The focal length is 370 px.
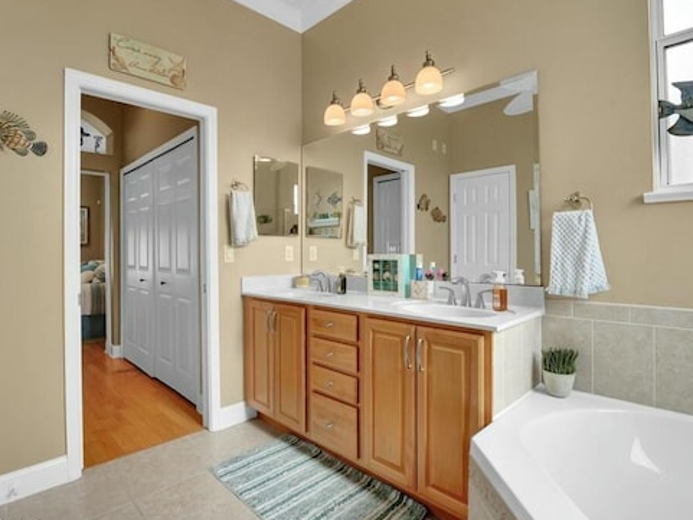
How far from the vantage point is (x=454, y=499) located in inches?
61.5

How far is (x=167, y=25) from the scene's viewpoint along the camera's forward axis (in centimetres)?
220

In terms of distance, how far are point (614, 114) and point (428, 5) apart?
1245 millimetres

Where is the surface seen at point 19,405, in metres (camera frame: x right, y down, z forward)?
(-1.61, 0.71, 1.69)

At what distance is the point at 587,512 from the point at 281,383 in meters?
1.55

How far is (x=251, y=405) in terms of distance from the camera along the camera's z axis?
2.59 metres

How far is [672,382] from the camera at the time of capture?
1.60 metres

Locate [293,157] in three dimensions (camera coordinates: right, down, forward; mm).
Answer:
(-446, -826, 2930)

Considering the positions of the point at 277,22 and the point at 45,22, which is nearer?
the point at 45,22

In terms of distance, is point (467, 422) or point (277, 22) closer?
point (467, 422)

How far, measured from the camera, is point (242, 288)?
2.62 m

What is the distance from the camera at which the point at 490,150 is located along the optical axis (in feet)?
6.66

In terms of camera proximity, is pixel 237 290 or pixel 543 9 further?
pixel 237 290

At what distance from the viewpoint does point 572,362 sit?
173 cm

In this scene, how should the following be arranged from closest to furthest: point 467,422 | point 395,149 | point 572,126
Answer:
point 467,422 → point 572,126 → point 395,149

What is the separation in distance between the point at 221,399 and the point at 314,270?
1.16m

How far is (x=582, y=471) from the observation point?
146 cm

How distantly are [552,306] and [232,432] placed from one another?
80.4 inches

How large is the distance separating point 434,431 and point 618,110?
1.55 m

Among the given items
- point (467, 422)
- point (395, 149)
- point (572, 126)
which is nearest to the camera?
point (467, 422)

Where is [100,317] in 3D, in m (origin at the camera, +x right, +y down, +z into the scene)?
(-3.35, 0.78, 4.72)

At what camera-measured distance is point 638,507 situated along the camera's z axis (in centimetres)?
142

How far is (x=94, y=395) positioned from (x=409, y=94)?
3331 mm
